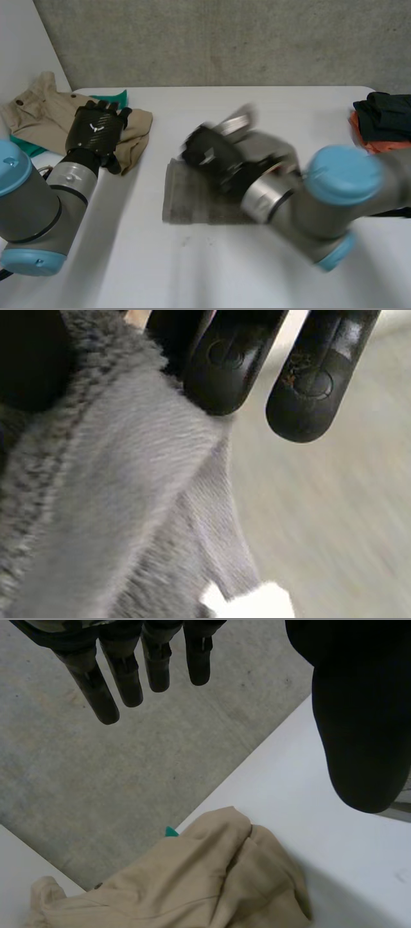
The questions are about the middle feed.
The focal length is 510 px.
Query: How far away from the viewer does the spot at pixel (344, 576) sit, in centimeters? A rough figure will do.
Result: The spot at pixel (344, 576) sits 66 cm from the camera.
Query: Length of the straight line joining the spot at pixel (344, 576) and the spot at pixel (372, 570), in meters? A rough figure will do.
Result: As the crow flies, the spot at pixel (344, 576) to the spot at pixel (372, 570) is 0.03 m.
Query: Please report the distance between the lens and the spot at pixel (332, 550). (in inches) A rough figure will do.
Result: In this image, the depth of the spot at pixel (332, 550) is roughly 27 in.
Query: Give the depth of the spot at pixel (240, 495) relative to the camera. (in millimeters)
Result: In this image, the depth of the spot at pixel (240, 495) is roughly 773 mm.
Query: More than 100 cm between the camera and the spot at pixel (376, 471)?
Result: No
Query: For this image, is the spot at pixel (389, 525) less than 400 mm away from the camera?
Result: No
